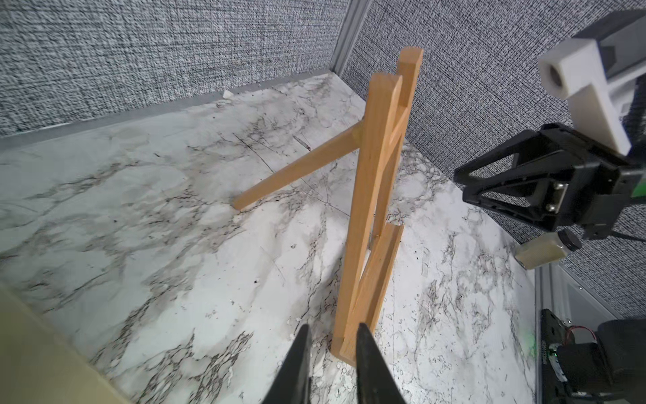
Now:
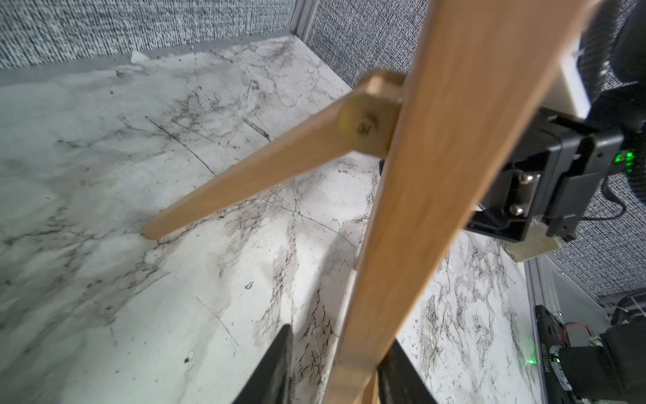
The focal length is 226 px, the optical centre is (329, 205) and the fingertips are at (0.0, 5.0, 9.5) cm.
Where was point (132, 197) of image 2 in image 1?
[225, 182]
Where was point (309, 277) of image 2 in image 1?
[334, 248]
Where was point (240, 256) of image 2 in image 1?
[288, 227]
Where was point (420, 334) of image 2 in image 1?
[420, 305]
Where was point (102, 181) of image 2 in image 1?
[210, 171]
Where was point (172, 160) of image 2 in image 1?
[248, 161]
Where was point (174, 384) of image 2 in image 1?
[249, 293]
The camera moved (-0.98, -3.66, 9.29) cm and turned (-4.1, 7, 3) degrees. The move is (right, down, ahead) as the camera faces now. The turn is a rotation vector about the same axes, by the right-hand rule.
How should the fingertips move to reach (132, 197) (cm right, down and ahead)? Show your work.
Same point in image 1: (225, 182)
Lens distortion: small
Without the rotation = (225, 182) rotated by (4.1, -7, -3) degrees = (187, 170)
Parallax in x = 187 - 132 = 55 px
Pixels from centre = 187 - 329 = -142 px
Depth = (focal length * move right - pixels from centre * move ahead) / parallax = (226 * (-0.98) - (-142) * 9.29) / 55 = (-221.48 - (-1319.18)) / 55 = 1097.7 / 55 = 20.0 cm
Right of the camera ~ -17.6 cm
Down from the camera ~ -0.7 cm
Offset = (right, down, depth) - fingertips = (-17.6, -0.7, 20.0) - (0.0, 5.0, 9.5) = (-17.6, -5.7, 10.5) cm
Between the fingers? no
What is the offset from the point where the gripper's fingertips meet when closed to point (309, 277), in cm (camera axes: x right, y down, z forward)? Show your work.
Same point in image 1: (334, 248)
Lens distortion: small
Without the rotation = (334, 248) rotated by (4.1, -7, -3) degrees = (308, 232)
Parallax in y = 232 - 277 = -45 px
Pixels from centre = 232 - 205 = 27 px
Depth = (focal length * move down - pixels from centre * move ahead) / parallax = (226 * (-3.66) - 27 * 9.29) / (-45) = (-827.16 - 250.83) / (-45) = -1077.99 / (-45) = 24.0 cm
Right of the camera ~ -2.2 cm
Down from the camera ~ 7.2 cm
Offset = (right, down, depth) - fingertips = (-2.2, 7.2, 24.0) - (0.0, 5.0, 9.5) = (-2.2, 2.2, 14.5) cm
Between the fingers? no
